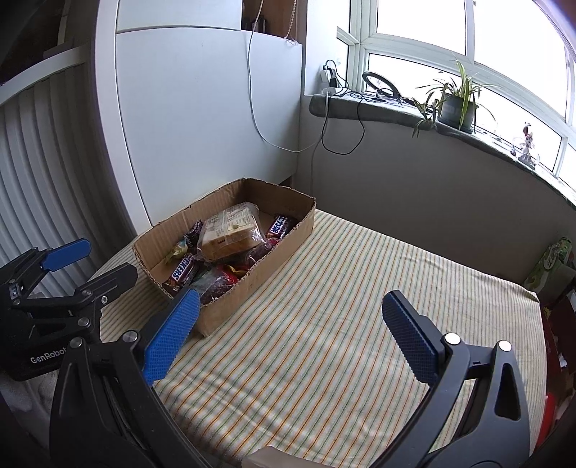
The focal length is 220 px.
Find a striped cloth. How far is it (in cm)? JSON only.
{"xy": [342, 306], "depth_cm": 27.4}
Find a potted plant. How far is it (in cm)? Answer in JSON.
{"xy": [455, 104], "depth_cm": 45.3}
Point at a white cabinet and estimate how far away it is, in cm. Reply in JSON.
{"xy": [202, 119], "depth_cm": 41.4}
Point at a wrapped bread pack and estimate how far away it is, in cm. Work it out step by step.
Position in the image: (230, 234)
Endpoints: (197, 242), (257, 222)
Span in the image = sqrt((257 - 197)**2 + (242 - 222)**2) = 63 px
True span ~ 8.6 cm
Distance from the camera = focal length * true span / span in the image = 220 * 8.6 / 63 = 30.0 cm
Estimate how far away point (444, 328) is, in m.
0.233
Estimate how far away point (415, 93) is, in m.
1.021
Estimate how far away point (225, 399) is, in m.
0.171
